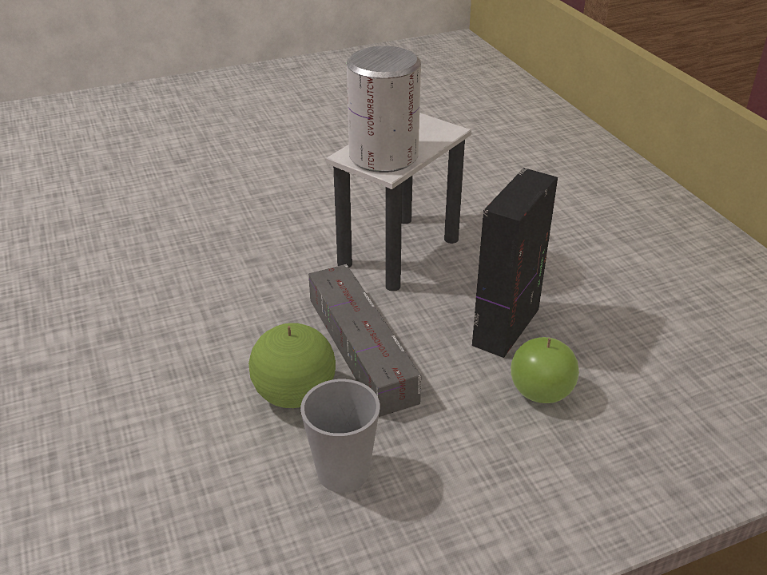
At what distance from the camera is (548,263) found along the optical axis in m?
0.993

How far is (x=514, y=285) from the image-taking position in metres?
0.808

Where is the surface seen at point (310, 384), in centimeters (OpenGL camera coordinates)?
(-6.7, -8.9, -76.5)

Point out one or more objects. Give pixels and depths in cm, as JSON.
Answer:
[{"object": "cup", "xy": [341, 415], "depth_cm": 73.6}]

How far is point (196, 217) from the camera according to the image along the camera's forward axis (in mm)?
1072

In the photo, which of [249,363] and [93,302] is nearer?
[249,363]

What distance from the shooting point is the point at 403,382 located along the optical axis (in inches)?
30.74

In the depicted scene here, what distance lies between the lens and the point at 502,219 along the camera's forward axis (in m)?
0.767

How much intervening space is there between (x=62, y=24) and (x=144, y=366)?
719mm

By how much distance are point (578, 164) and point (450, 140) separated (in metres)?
0.322

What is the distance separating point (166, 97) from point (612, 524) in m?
0.987

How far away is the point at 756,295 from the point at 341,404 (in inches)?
20.15

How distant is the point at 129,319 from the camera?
0.911 m

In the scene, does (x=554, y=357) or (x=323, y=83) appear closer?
(x=554, y=357)

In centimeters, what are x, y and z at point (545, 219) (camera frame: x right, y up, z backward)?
(16.0, 6.8, -82.9)

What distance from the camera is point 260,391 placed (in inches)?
30.61

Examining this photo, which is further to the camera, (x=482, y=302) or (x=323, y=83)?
(x=323, y=83)

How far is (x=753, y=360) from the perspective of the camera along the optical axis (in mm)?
858
